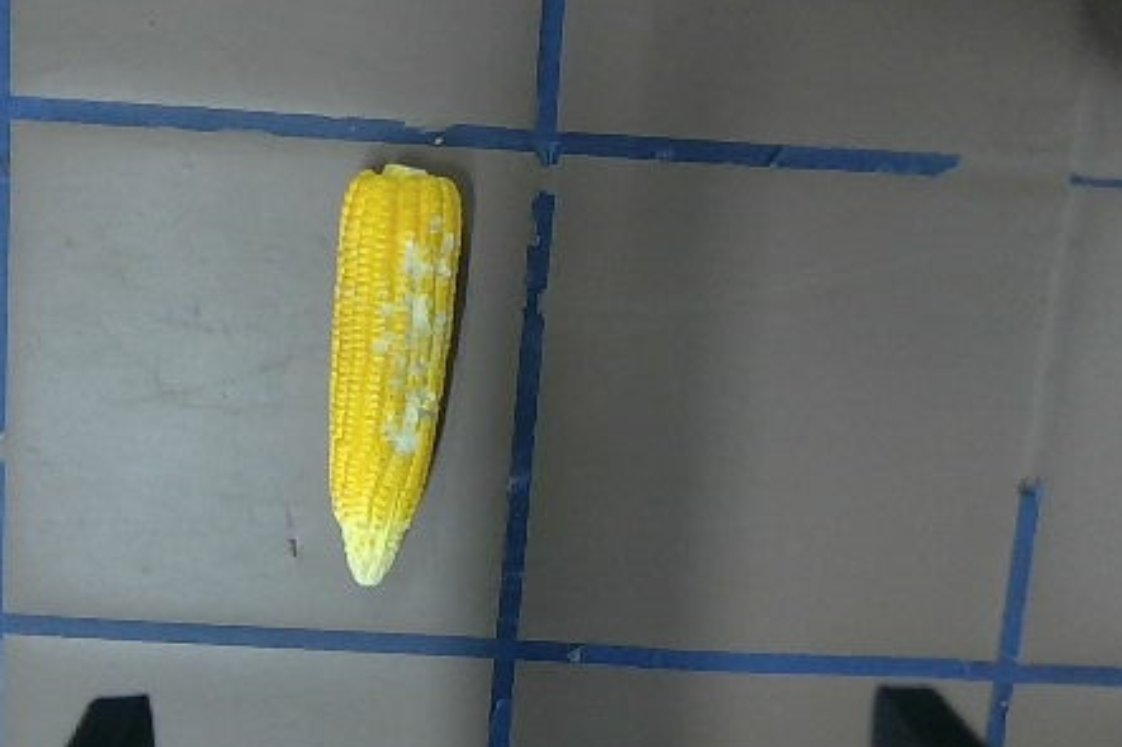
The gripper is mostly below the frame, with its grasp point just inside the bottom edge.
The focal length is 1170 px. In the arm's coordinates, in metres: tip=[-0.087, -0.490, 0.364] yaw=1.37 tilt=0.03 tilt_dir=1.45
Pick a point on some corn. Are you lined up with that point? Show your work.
Corn: pixel (401, 211)
Spot straight below the gripper: (423, 350)
Offset right in the image ~ -0.008 m
Offset up in the image ~ 0.058 m
Image right, in the arm's axes = (cos(yaw), sin(yaw)) = (cos(1.37), sin(1.37)) = (0.199, 0.980)
Image up, in the arm's axes = (-sin(yaw), cos(yaw)) = (-0.980, 0.199)
Move = offset right * image right + offset up * image up = -0.008 * (0.199, 0.980) + 0.058 * (-0.980, 0.199) = (-0.058, 0.004) m
Goal = tip + move = (-0.087, -0.490) + (-0.058, 0.004) = (-0.145, -0.486) m
Length of the move = sqrt((-0.058)**2 + 0.004**2) = 0.058 m
Lined up (within 0.02 m)? 0.058 >= 0.02, so no
